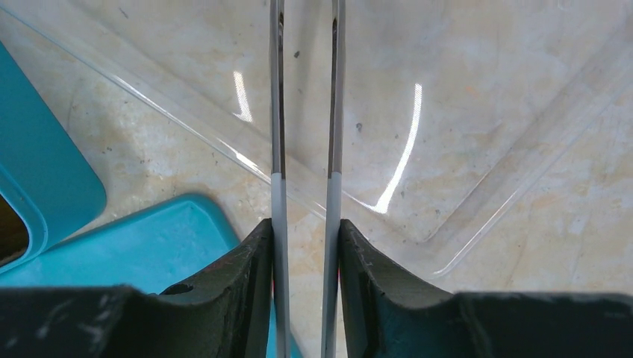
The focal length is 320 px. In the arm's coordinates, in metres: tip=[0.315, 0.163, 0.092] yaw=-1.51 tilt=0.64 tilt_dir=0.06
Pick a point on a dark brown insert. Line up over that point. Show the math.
Dark brown insert: at (14, 234)
Spot straight below the gripper: (309, 185)
Offset right in the image ≈ -0.176 m
Offset up in the image ≈ -0.023 m
Image right, in the arm's axes = (cos(yaw), sin(yaw)) = (cos(-1.51), sin(-1.51)) = (0.061, -0.998)
Image up, in the arm's axes = (-sin(yaw), cos(yaw)) = (0.998, 0.061)
Move = offset right · image right + offset up · image up = -0.176 · (0.061, -0.998) + (-0.023) · (0.998, 0.061) = (-0.034, 0.174) m
Target = tip + move = (0.315, 0.163) + (-0.034, 0.174) = (0.281, 0.337) m
Length of the move = √((-0.034)² + 0.174²) = 0.177 m
Lined up to begin with (within 0.02 m)? 0.177 ≥ 0.02, so no
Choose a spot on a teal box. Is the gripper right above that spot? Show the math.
Teal box: at (51, 186)
Spot straight below the gripper: (309, 185)
Offset right in the image ≈ -0.147 m
Offset up in the image ≈ 0.007 m
Image right, in the arm's axes = (cos(yaw), sin(yaw)) = (cos(-1.51), sin(-1.51)) = (0.061, -0.998)
Image up, in the arm's axes = (-sin(yaw), cos(yaw)) = (0.998, 0.061)
Move = offset right · image right + offset up · image up = -0.147 · (0.061, -0.998) + 0.007 · (0.998, 0.061) = (-0.002, 0.147) m
Target = tip + move = (0.315, 0.163) + (-0.002, 0.147) = (0.313, 0.310) m
Length of the move = √((-0.002)² + 0.147²) = 0.147 m
Lined up (within 0.02 m)? 0.147 ≥ 0.02, so no
